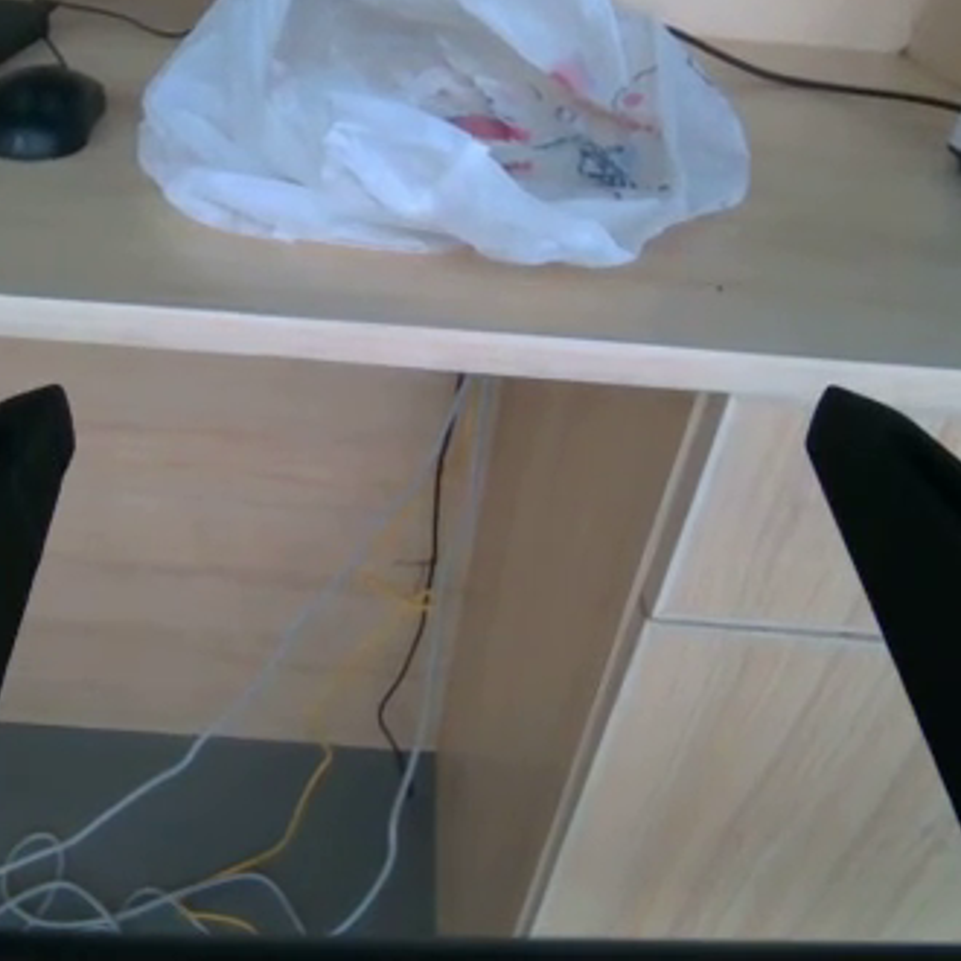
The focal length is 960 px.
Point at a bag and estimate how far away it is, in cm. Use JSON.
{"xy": [336, 129], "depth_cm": 35.1}
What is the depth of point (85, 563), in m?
1.130
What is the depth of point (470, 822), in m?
0.915
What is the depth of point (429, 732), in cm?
124.2
